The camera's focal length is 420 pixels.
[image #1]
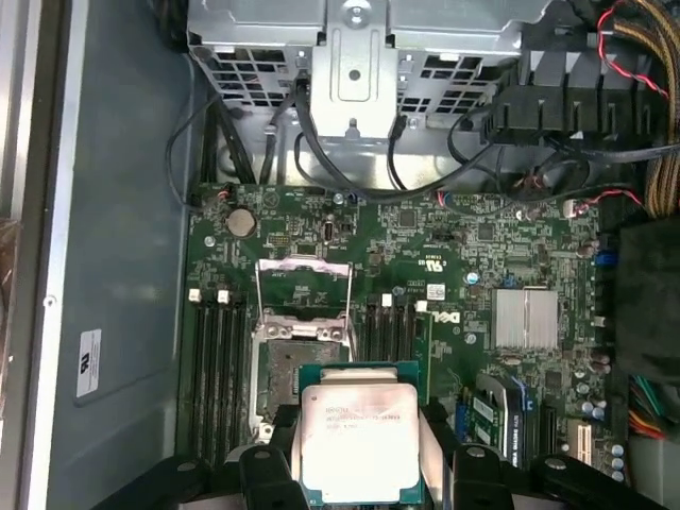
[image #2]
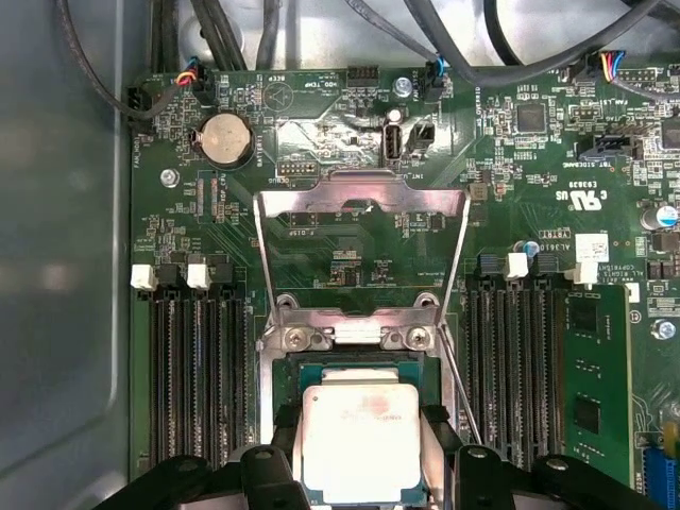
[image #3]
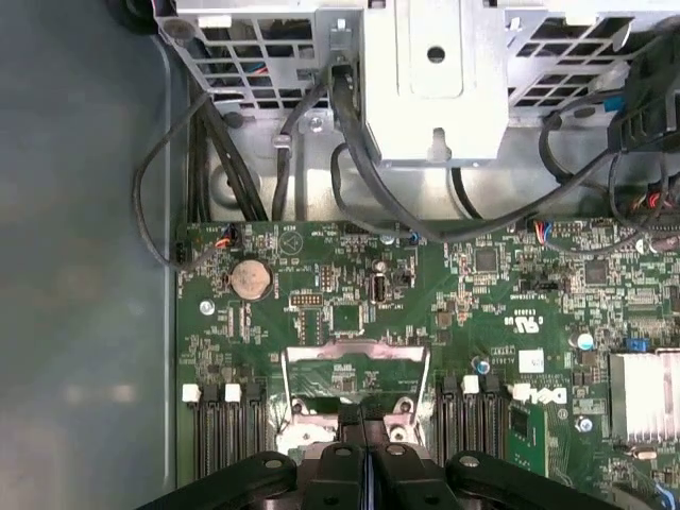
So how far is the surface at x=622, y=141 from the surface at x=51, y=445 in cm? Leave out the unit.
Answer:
23.2
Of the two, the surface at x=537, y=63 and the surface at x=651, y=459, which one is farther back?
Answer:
surface at x=651, y=459
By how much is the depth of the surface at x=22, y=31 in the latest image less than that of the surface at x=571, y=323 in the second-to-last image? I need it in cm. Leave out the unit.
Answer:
4.0
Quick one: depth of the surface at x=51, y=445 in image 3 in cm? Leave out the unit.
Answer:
12.4
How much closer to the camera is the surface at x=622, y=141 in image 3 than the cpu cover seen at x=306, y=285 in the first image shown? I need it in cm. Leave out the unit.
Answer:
13.9
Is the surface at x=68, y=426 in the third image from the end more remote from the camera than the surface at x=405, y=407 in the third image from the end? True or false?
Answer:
true
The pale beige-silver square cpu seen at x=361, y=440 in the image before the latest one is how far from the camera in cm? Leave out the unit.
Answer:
15.3
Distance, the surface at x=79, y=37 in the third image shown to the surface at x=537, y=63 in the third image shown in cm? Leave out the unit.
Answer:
18.0
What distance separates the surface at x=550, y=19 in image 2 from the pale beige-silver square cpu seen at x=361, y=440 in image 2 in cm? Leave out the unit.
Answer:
19.5
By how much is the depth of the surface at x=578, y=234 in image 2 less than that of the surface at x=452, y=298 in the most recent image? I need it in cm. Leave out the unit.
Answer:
5.4
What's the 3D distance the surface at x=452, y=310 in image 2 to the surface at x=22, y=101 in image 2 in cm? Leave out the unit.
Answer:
15.7
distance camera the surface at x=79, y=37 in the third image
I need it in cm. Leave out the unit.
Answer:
14.1
